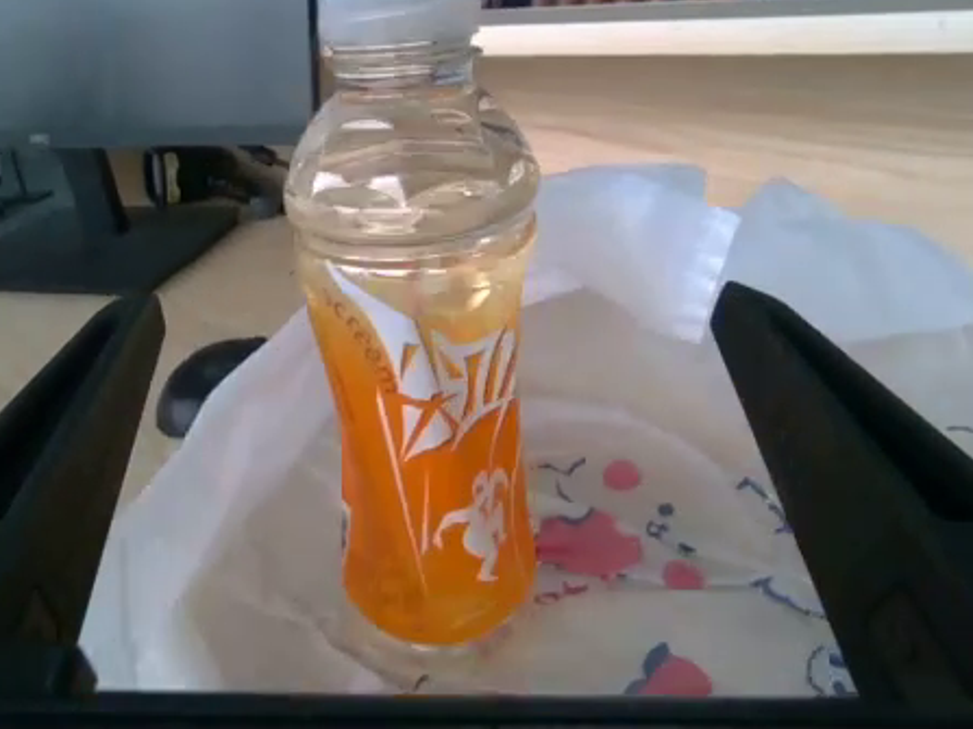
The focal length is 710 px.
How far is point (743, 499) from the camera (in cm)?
25.4
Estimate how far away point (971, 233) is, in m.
0.402
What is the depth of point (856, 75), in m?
0.397
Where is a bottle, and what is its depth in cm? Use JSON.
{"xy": [410, 186], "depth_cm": 15.4}
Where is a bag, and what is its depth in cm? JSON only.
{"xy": [678, 610], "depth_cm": 23.3}
